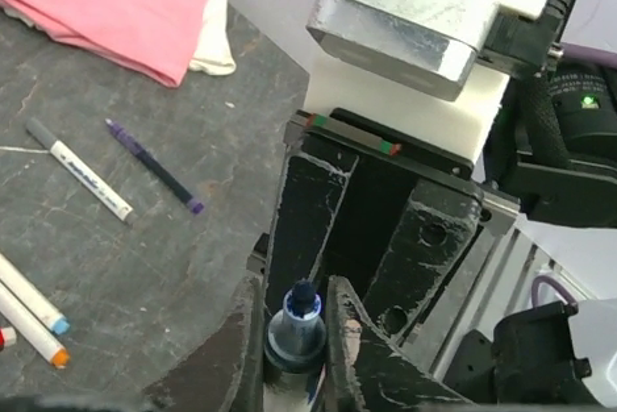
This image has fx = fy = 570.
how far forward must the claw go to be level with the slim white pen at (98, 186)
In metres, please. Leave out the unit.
0.235
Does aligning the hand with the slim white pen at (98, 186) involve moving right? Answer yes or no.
no
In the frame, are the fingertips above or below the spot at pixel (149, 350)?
above
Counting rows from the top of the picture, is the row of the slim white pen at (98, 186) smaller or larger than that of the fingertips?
smaller
